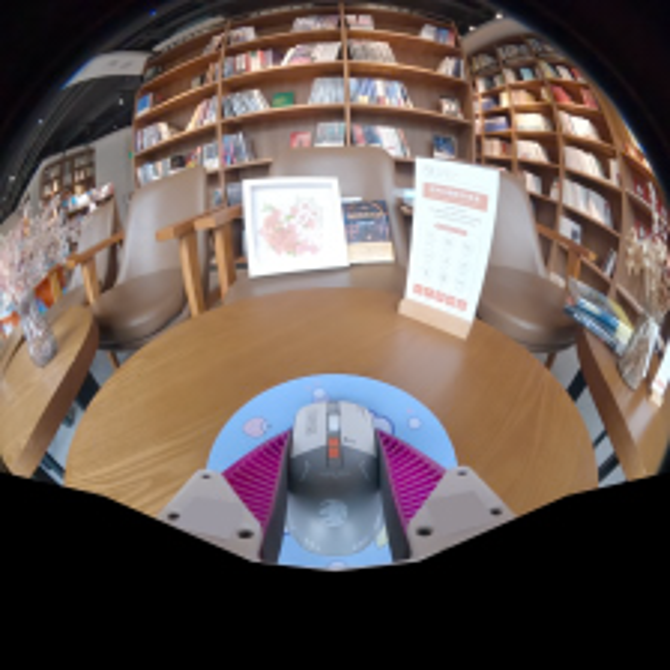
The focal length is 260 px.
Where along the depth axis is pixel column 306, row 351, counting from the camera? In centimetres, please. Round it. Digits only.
30

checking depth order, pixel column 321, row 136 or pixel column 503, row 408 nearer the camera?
pixel column 503, row 408

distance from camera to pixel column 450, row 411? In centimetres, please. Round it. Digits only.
23

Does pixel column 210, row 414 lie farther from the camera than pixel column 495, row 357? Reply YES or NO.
NO

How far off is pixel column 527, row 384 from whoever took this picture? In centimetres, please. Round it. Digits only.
24

